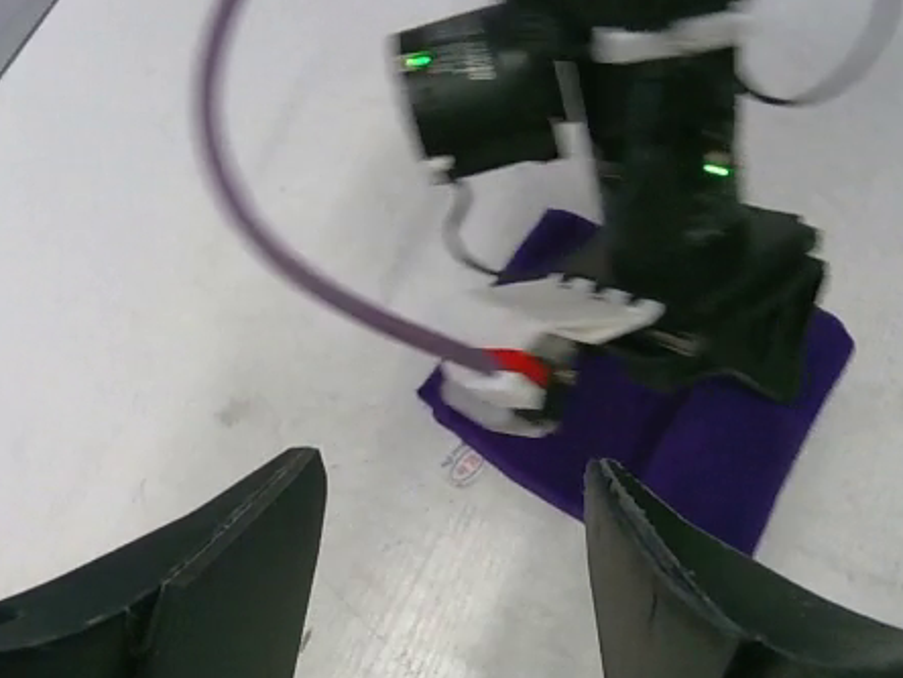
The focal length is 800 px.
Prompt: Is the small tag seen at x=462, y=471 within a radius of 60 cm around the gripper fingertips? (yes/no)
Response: Yes.

